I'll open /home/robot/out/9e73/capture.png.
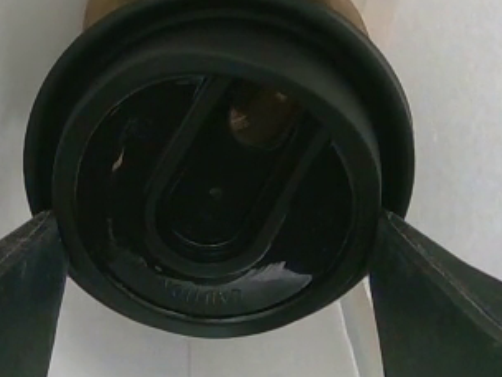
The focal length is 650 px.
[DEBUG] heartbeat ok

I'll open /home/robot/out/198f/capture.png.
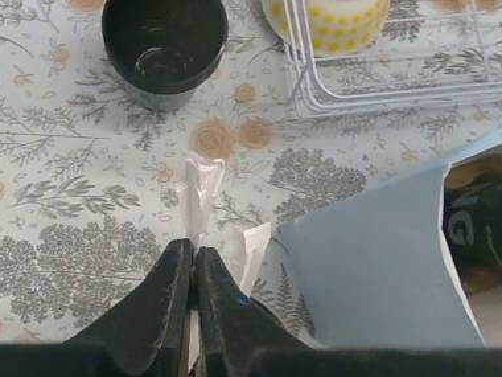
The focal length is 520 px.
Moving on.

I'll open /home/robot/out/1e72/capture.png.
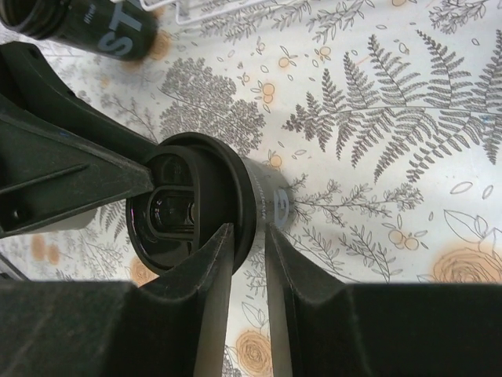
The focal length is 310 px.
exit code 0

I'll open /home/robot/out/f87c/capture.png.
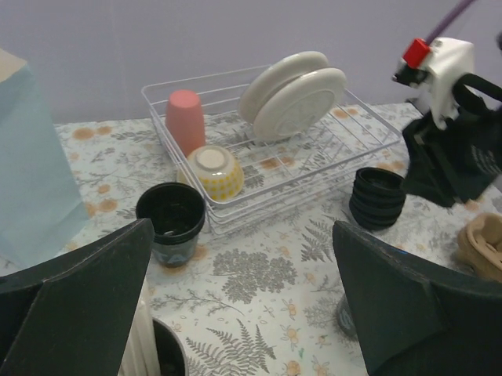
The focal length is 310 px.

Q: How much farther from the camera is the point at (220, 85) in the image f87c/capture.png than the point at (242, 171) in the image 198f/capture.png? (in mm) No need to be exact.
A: 219mm
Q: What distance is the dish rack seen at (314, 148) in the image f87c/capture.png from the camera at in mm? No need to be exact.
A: 689mm
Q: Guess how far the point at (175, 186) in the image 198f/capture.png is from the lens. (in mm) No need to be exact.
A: 457mm
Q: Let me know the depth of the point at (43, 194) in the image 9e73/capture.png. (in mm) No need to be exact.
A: 143mm
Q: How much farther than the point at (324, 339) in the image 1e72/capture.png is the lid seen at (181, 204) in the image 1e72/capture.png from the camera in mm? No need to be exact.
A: 119mm
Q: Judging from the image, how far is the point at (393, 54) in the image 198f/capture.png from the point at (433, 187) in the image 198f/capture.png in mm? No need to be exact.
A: 336mm
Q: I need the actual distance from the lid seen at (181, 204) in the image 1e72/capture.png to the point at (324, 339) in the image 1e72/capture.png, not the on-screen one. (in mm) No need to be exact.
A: 130mm
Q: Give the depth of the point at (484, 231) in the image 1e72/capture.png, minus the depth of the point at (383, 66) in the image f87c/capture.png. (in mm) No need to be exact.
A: -609mm
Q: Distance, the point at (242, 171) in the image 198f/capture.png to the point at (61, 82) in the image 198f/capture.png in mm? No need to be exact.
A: 181mm
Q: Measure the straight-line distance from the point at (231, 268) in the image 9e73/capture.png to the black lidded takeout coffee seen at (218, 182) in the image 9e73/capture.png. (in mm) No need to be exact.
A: 19mm
